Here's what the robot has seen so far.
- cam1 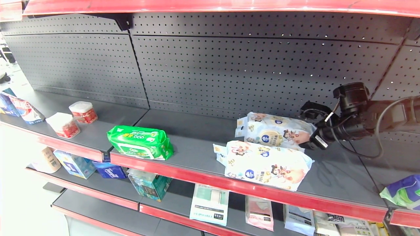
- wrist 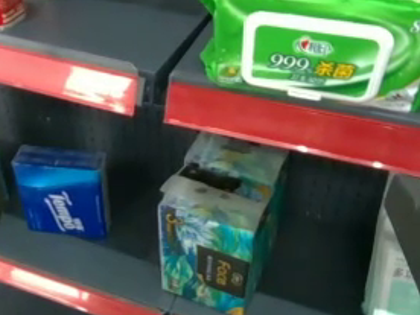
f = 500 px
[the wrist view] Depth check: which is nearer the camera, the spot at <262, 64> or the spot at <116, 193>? That would be the spot at <262, 64>.
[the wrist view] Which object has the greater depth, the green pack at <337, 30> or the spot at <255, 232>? That would be the spot at <255, 232>.
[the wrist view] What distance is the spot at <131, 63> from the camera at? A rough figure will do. 50 cm from the camera.
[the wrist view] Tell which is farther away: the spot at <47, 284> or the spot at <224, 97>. The farther one is the spot at <47, 284>.
